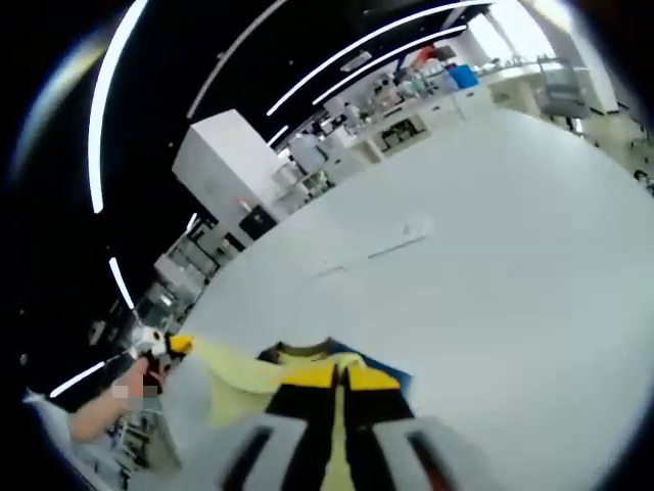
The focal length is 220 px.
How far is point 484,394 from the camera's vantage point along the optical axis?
0.121 m

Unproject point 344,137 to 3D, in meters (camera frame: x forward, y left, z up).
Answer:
(2.102, -0.088, 1.388)

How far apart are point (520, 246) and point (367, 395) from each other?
0.799ft

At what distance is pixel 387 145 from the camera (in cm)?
413.8

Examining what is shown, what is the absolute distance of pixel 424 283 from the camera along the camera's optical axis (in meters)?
0.260

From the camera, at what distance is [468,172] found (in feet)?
1.169

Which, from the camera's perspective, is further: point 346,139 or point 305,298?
point 346,139

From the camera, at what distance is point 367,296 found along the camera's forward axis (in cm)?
31.7

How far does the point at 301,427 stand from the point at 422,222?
0.359 m

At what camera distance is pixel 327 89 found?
4660 millimetres

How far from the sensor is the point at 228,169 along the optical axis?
7.998 ft

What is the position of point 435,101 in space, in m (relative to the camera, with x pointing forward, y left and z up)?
(1.427, -0.921, 1.496)

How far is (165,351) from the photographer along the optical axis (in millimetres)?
332

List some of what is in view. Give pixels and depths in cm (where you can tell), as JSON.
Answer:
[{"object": "garment", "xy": [307, 359]}, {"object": "worktop", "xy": [492, 256], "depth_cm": 21.1}]

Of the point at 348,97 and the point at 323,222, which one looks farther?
the point at 348,97

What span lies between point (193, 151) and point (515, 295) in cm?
354.2

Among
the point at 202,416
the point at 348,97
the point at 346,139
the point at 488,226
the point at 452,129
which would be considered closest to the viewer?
the point at 488,226

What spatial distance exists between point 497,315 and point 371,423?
18.0 cm
